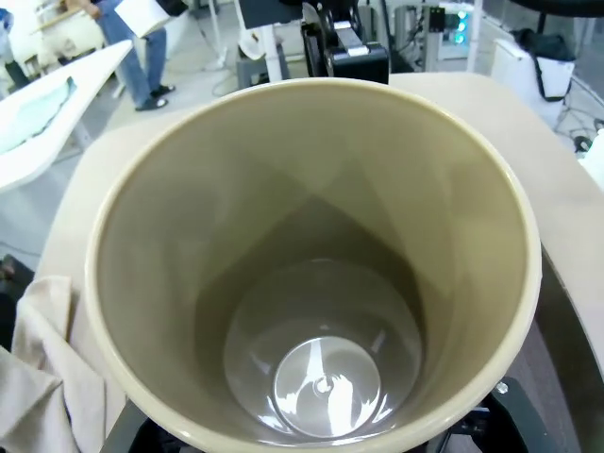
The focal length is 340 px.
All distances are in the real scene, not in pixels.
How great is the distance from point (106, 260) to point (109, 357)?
1.20 inches

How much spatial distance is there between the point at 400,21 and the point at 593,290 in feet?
6.953

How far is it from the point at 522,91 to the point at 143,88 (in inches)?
101.13

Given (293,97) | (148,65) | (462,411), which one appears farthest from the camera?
(148,65)

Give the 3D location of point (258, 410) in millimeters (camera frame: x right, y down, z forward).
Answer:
(-19, 78, 137)

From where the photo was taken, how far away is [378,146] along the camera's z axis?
0.124 m

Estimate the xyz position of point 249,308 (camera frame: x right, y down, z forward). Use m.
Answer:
(-0.024, 0.036, 0.156)

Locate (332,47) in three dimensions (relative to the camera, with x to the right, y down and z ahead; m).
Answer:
(0.016, -0.096, 0.162)

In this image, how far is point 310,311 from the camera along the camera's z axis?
0.160 meters

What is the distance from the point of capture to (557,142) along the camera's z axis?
31.8cm

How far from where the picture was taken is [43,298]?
0.249 metres

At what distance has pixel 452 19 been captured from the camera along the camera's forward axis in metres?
2.111

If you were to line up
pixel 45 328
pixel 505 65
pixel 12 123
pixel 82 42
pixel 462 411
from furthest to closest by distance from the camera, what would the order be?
pixel 82 42 > pixel 505 65 > pixel 12 123 > pixel 45 328 > pixel 462 411

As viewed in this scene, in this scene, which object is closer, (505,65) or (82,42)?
(505,65)

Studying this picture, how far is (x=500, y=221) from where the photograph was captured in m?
0.087

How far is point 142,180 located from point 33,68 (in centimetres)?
609.5

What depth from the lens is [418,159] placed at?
0.116 m

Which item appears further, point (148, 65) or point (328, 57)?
point (148, 65)

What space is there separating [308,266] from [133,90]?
270.2 centimetres

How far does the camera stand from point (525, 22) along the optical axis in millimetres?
2291

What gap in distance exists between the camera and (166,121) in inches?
15.94

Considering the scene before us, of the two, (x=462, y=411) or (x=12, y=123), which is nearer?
(x=462, y=411)

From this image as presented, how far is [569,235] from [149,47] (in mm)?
2658
